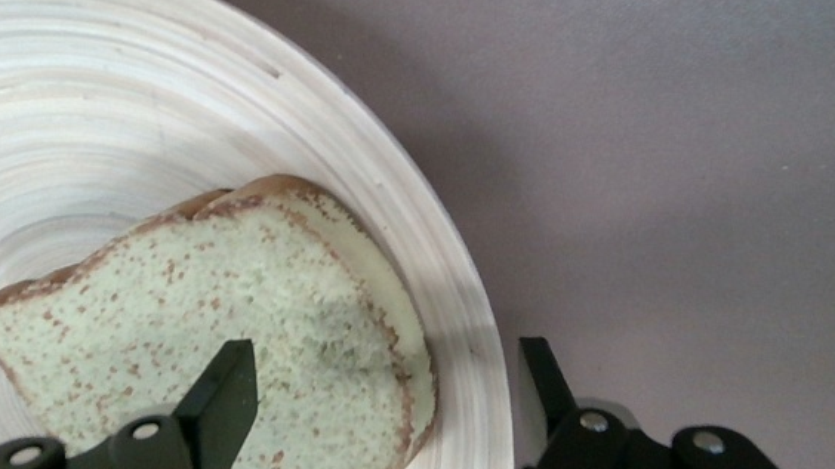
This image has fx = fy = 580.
How far away from the fingertips is the bread at x=267, y=262? Answer in m. A rough figure will do. Number only. Answer: 0.04
How far away from the fingertips is the plate at x=113, y=95? Answer in m. A rough figure will do. Number only. Answer: 0.12
